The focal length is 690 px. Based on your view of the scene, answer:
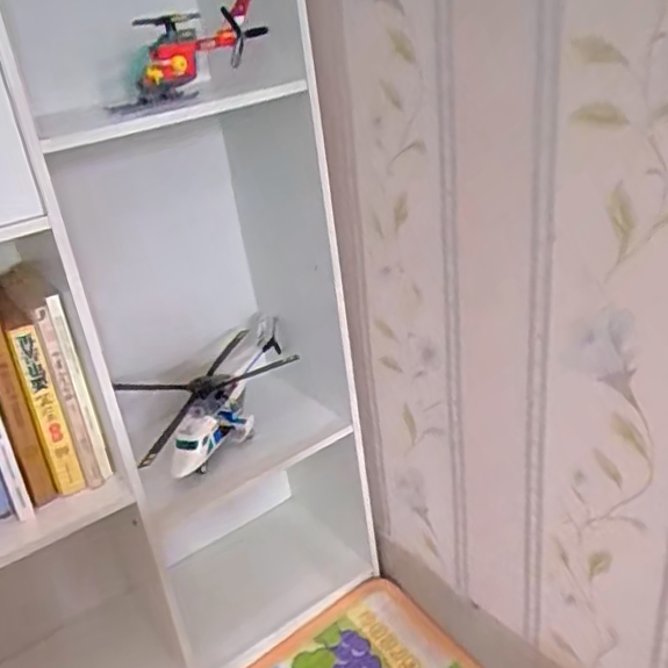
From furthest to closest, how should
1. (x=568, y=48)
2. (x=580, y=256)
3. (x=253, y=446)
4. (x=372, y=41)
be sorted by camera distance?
(x=253, y=446) > (x=372, y=41) > (x=580, y=256) > (x=568, y=48)

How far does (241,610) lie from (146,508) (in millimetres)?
278

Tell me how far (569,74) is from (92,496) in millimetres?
654

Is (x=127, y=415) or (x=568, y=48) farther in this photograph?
(x=127, y=415)

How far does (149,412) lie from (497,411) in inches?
18.80

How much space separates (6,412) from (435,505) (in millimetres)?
531

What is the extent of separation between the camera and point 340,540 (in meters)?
1.089

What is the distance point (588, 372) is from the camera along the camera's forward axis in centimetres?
60.6

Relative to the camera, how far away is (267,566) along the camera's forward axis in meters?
1.084

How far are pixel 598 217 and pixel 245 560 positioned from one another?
0.794 m

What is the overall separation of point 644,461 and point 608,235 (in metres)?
0.208

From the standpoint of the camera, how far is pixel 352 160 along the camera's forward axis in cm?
75.0

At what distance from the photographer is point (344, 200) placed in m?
0.797

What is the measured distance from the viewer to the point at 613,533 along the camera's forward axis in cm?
65.6

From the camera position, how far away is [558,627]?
78.7 centimetres

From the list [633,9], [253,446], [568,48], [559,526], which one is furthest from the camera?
[253,446]

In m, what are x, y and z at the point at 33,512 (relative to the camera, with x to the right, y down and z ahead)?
(-0.333, 0.198, 0.763)

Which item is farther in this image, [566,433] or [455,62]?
[566,433]

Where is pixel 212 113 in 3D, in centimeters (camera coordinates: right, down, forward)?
(-12.6, -22.8, 71.4)

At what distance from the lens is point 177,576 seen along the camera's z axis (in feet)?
3.531

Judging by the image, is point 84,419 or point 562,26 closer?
point 562,26

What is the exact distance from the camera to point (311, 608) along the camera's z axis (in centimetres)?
100.0

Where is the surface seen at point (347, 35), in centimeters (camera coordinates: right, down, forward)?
(1.3, -29.0, 67.3)
